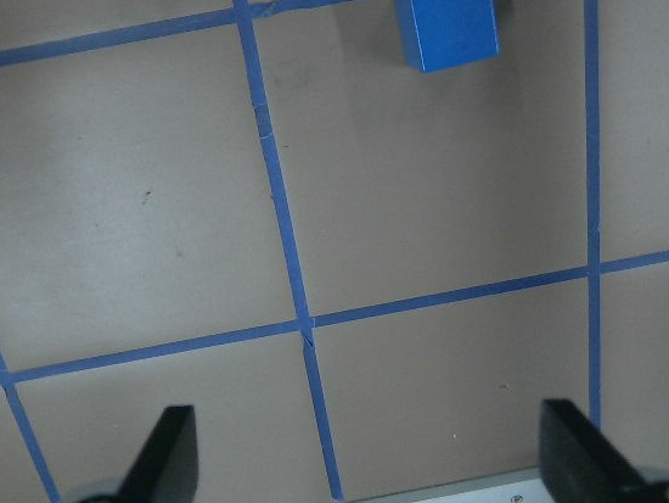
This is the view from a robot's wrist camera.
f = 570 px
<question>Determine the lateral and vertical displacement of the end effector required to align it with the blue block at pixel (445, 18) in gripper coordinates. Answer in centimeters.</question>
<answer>It's 6.2 centimeters to the right and 15.3 centimeters up in the gripper's frame.</answer>
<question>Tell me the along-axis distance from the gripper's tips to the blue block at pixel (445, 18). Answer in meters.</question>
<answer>About 0.201 meters.</answer>
